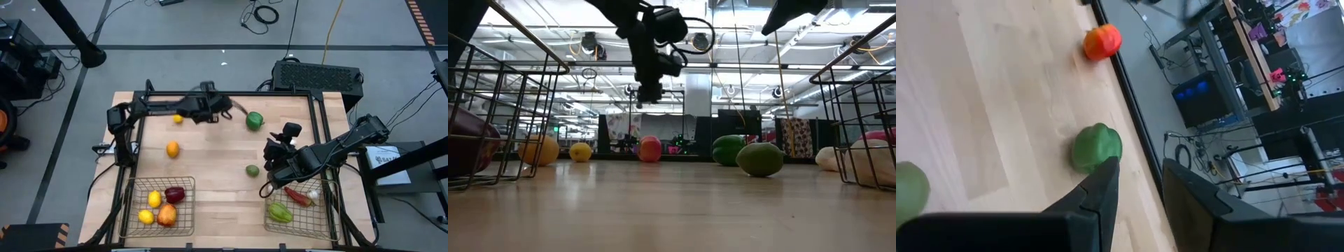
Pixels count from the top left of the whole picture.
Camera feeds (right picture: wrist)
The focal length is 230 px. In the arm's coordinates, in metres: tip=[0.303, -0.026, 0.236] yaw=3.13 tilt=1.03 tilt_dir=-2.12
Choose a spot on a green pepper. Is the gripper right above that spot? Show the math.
Green pepper: at (1097, 146)
Where the gripper would land: (998, 210)
Gap right in the image ≈ 0.103 m
Gap up in the image ≈ 0.095 m
Image right, in the arm's axes = (cos(yaw), sin(yaw)) = (cos(3.13), sin(3.13)) = (-1.000, 0.012)
Image up, in the arm's axes = (-sin(yaw), cos(yaw)) = (-0.012, -1.000)
Move = gap right × image right + gap up × image up = 0.103 × (-1.000, 0.012) + 0.095 × (-0.012, -1.000) = (-0.104, -0.094) m
Goal = tip + move = (0.303, -0.026) + (-0.104, -0.094) = (0.199, -0.120) m
Distance to move = √((-0.104)² + (-0.094)²) = 0.140 m
Lined up (within 0.02 m)? 0.140 ≥ 0.02, so no
